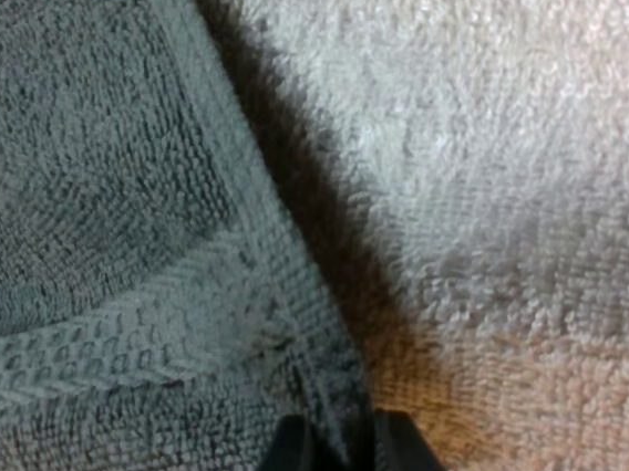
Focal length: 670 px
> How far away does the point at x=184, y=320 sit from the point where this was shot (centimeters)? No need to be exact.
The point at x=184, y=320 sits about 14 cm away.
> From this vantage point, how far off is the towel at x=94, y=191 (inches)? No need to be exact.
Around 6 in.
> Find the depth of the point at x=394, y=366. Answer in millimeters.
151 mm from the camera.
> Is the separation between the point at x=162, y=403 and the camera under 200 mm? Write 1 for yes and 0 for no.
1
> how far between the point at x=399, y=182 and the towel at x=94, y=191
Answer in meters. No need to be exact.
0.06 m
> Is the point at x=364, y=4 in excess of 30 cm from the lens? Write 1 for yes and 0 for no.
0
